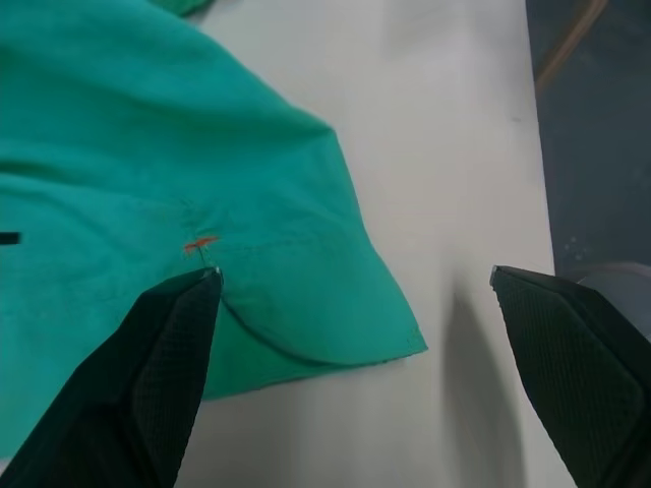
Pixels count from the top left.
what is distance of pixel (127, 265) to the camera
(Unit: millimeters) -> Depth: 110 mm.
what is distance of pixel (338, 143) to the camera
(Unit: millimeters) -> Depth: 127 mm.
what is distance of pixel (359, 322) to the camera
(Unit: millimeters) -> Depth: 105 mm.
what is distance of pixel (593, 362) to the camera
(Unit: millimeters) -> Depth: 65 mm.
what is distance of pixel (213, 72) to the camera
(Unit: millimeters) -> Depth: 112 mm.
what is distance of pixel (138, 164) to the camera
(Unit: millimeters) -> Depth: 120 mm.
